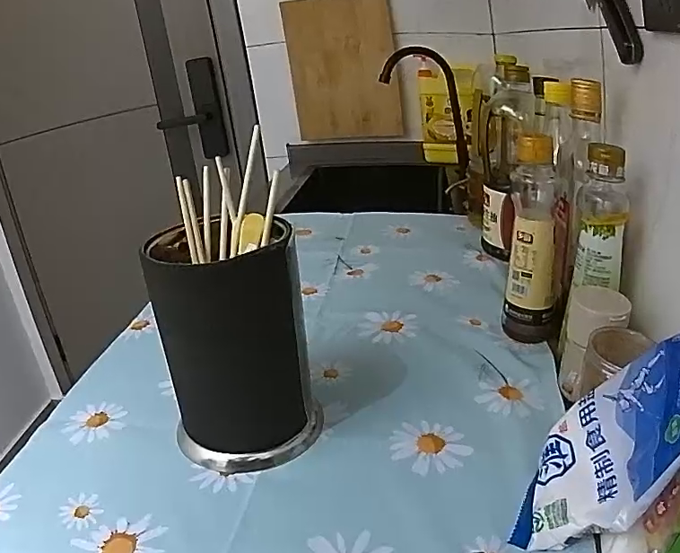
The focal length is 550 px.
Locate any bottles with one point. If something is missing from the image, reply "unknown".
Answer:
<534, 246>
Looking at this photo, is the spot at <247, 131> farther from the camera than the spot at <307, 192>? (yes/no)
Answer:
Yes
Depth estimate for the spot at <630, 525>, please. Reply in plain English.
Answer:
It's 27 centimeters away.
